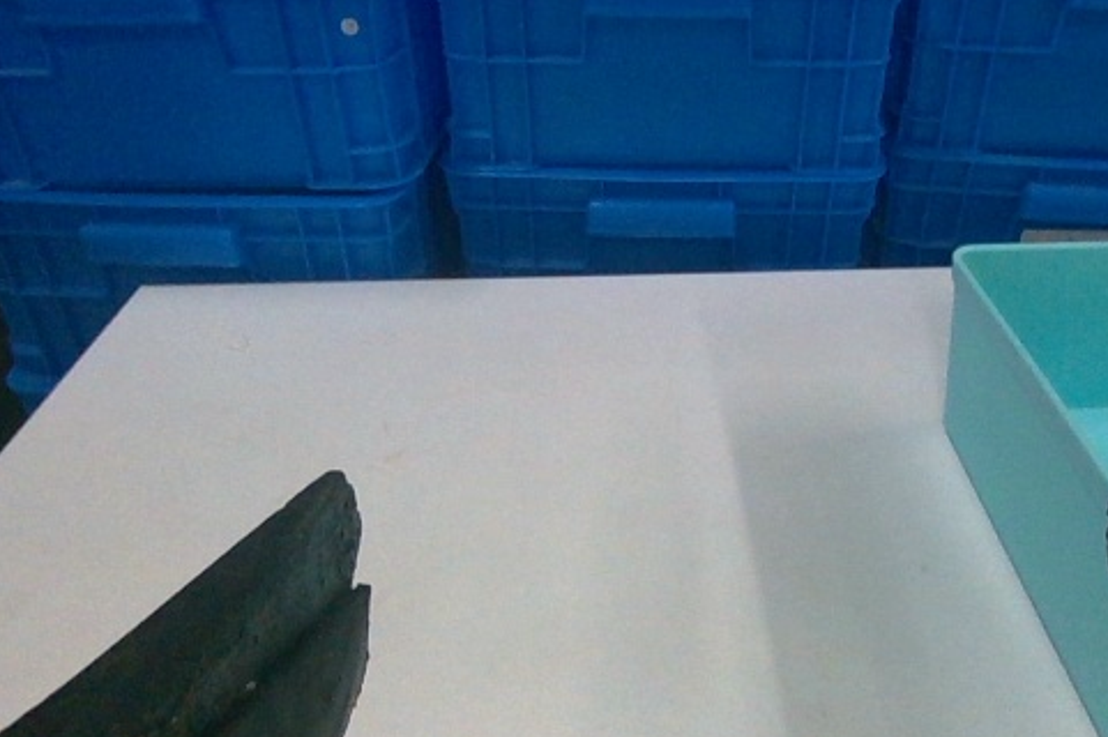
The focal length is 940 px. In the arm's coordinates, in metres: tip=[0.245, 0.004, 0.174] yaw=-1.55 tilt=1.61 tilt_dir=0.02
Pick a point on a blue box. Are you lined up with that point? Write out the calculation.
Blue box: pixel (1017, 390)
Where the gripper would land, going straight down: below the image
Error right in the image ≈ 0.138 m
Error up in the image ≈ 0.242 m
Image right, in the arm's axes = (cos(yaw), sin(yaw)) = (cos(-1.55), sin(-1.55)) = (0.021, -1.000)
Image up, in the arm's axes = (-sin(yaw), cos(yaw)) = (1.000, 0.021)
Move = error right * image right + error up * image up = 0.138 * (0.021, -1.000) + 0.242 * (1.000, 0.021) = (0.245, -0.133) m
Target = tip + move = (0.245, 0.004) + (0.245, -0.133) = (0.490, -0.129) m
Length of the move = sqrt(0.245^2 + (-0.133)^2) = 0.279 m
Lined up (within 0.02 m)? 0.279 >= 0.02, so no
